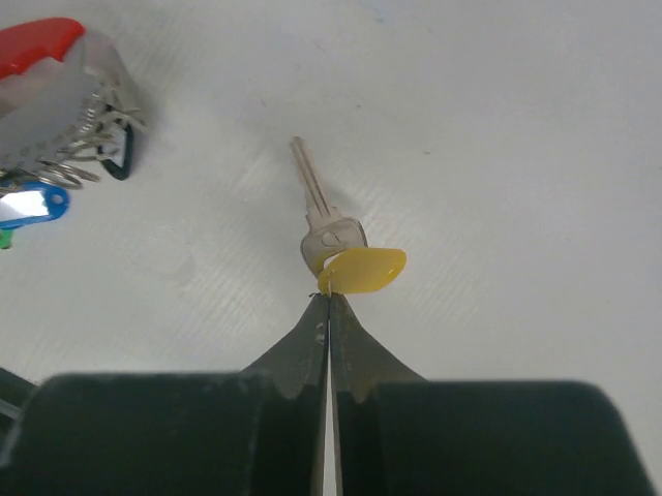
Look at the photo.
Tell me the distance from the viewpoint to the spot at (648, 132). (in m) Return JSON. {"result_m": 0.249}
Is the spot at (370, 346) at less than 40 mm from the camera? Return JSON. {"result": false}
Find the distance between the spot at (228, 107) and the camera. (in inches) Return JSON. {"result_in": 8.8}
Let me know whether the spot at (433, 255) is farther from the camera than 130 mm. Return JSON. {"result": true}
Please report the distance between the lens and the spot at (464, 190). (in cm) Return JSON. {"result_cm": 24.7}
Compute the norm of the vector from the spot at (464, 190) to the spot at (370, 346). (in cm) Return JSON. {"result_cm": 17.9}
